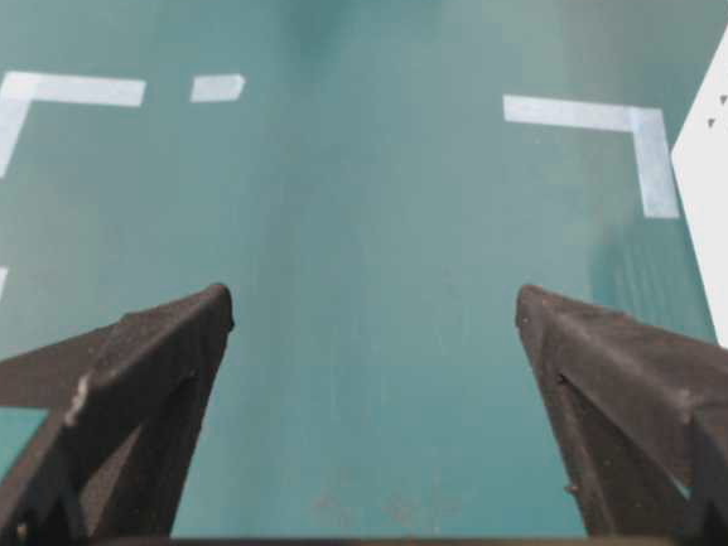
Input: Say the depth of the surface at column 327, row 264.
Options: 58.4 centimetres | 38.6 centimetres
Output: 38.6 centimetres
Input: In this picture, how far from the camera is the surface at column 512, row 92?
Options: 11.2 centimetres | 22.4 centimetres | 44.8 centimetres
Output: 44.8 centimetres
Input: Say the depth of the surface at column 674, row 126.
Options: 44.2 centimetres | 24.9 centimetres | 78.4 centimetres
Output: 44.2 centimetres
